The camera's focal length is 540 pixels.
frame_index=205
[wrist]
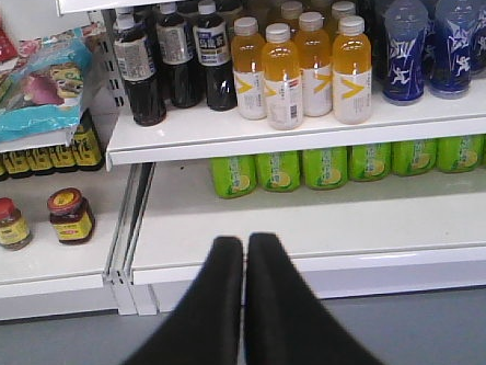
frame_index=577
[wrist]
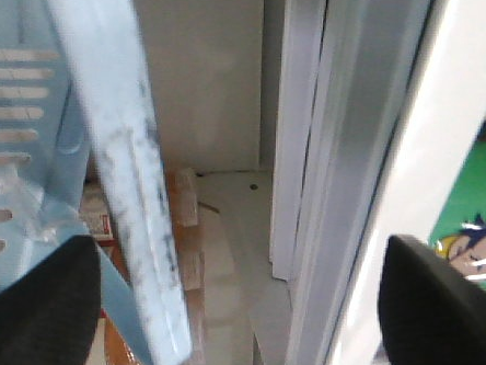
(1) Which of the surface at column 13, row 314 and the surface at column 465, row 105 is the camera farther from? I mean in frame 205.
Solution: I think the surface at column 13, row 314.
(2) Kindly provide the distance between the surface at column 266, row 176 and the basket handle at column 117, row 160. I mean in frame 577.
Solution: Best guess: 53.3 centimetres.
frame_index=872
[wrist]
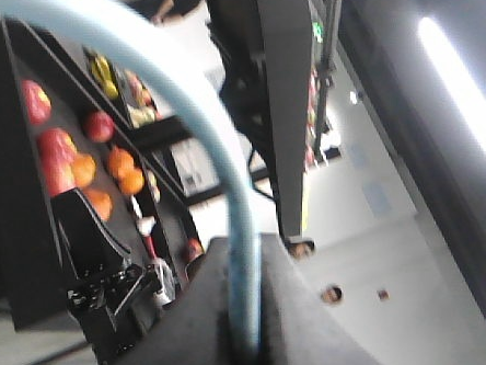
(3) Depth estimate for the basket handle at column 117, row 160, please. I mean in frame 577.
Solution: Approximately 12.0 centimetres.
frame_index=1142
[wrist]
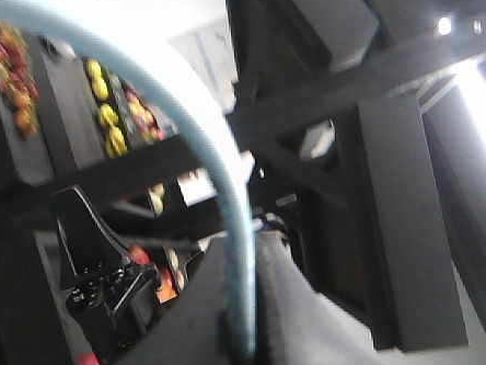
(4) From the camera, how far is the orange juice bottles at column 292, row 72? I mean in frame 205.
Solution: About 89.8 centimetres from the camera.
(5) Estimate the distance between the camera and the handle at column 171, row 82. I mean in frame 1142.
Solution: Somewhere near 7.0 centimetres.
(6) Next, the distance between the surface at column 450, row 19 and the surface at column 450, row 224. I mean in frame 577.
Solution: Close to 13.2 centimetres.
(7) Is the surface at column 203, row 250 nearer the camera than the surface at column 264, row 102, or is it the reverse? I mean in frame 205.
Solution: Going with the surface at column 264, row 102.
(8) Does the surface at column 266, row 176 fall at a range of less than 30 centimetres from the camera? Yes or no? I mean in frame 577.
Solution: No.
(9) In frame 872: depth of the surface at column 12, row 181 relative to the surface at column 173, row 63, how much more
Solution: About 101.3 centimetres further away.
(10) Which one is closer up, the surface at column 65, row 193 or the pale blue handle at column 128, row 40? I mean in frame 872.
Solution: The pale blue handle at column 128, row 40 is in front.
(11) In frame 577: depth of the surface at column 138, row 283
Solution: I'd estimate 16.0 centimetres.
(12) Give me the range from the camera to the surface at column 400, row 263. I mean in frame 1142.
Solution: Its depth is about 87.9 centimetres.
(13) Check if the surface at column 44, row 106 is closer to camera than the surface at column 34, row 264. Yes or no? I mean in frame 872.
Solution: No.
